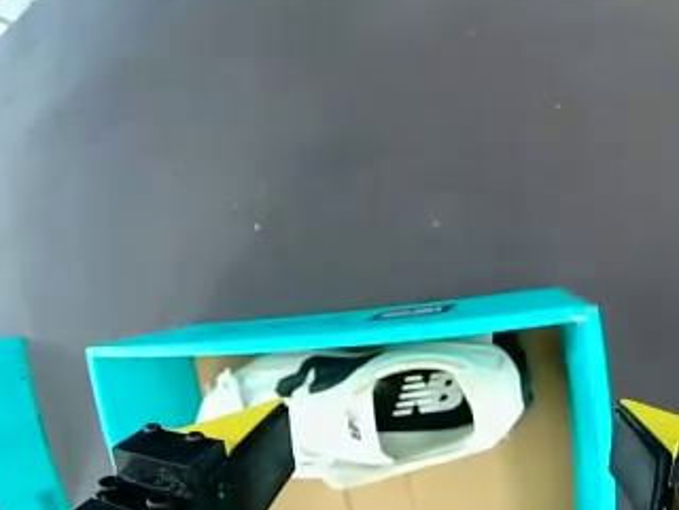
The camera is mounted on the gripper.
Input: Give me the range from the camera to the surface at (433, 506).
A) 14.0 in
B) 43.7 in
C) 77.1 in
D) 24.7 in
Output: A
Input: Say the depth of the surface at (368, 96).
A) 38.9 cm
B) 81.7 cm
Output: A
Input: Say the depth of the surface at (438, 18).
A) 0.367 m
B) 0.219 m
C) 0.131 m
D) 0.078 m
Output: A
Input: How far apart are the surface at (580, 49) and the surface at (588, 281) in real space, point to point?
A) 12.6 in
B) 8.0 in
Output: B
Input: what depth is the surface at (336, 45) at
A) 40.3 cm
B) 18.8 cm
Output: A
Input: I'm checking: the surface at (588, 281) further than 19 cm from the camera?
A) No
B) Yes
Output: B
